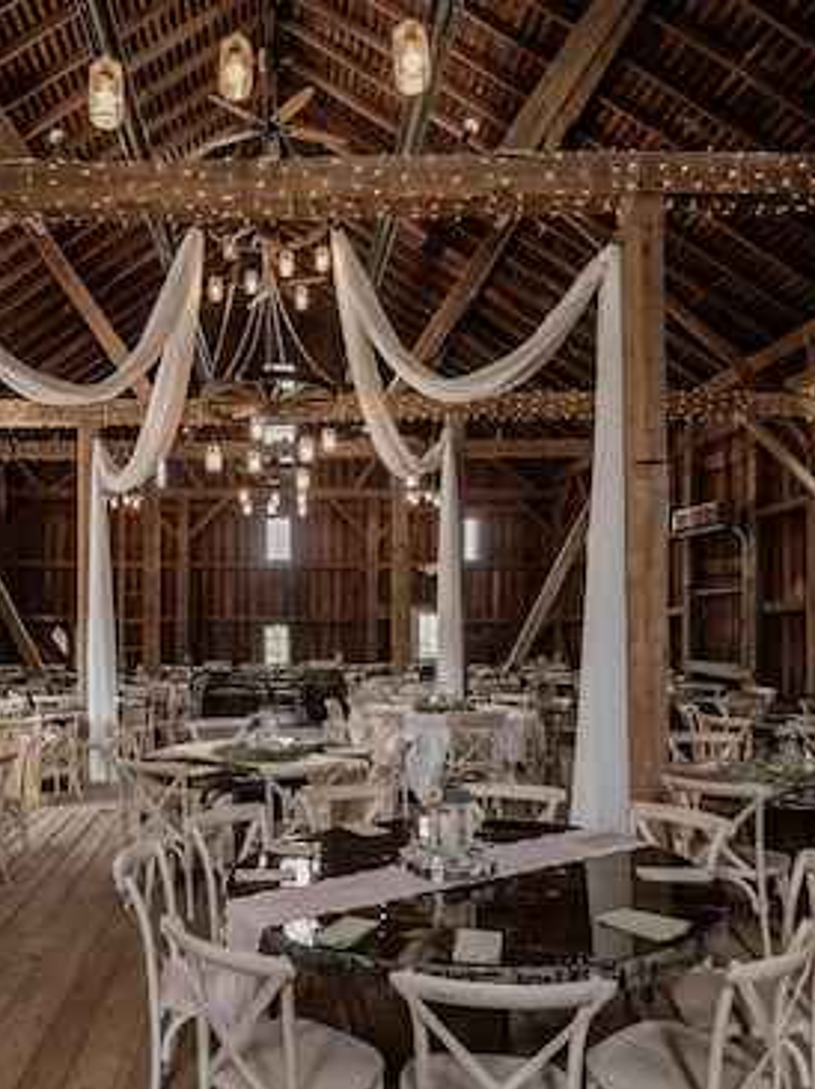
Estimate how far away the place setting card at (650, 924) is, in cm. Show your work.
Edge pixels: (599, 916), (688, 934)
Actual size ≈ 25.4 cm
Size in pixels = sqrt((688 - 599)^2 + (934 - 916)^2) = 91 px
Focal length ≈ 910 px
Depth = focal length * actual size / size in pixels = 910 * 25.4 / 91 = 254.0 cm
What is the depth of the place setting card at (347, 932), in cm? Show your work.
Edge pixels: (317, 947), (375, 917)
Actual size ≈ 17.6 cm
Size in pixels = sqrt((375 - 317)^2 + (947 - 917)^2) = 65 px
Depth = focal length * actual size / size in pixels = 910 * 17.6 / 65 = 246.4 cm
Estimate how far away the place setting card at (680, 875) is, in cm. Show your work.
Edge pixels: (636, 874), (715, 875)
Actual size ≈ 26.0 cm
Size in pixels = sqrt((715 - 636)^2 + (875 - 874)^2) = 79 px
Depth = focal length * actual size / size in pixels = 910 * 26.0 / 79 = 299.5 cm
